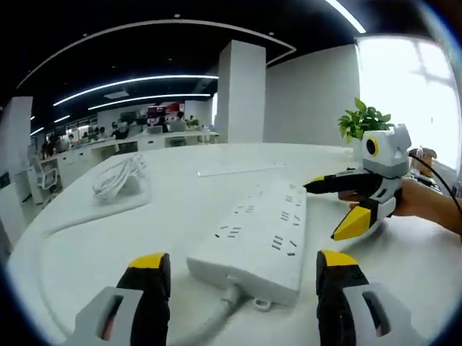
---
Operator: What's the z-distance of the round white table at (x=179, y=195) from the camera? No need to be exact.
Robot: 11 inches
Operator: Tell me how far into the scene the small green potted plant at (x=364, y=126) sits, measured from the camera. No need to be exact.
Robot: 24 inches
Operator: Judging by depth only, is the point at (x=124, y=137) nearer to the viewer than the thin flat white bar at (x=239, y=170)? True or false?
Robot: false
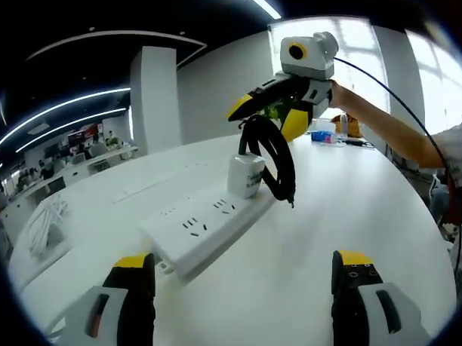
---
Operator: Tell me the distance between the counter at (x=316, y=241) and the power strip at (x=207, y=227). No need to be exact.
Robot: 4 inches
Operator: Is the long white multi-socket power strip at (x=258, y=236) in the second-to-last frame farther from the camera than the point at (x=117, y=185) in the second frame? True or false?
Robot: false
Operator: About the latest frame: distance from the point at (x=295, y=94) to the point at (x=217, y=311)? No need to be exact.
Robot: 11 inches
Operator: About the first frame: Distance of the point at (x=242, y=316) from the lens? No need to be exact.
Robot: 3 inches
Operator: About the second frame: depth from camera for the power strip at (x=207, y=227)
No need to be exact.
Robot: 6 inches
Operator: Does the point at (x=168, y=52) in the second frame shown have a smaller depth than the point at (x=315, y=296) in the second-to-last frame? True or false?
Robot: false
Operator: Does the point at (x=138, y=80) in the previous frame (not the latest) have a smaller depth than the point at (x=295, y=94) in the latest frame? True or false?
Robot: false
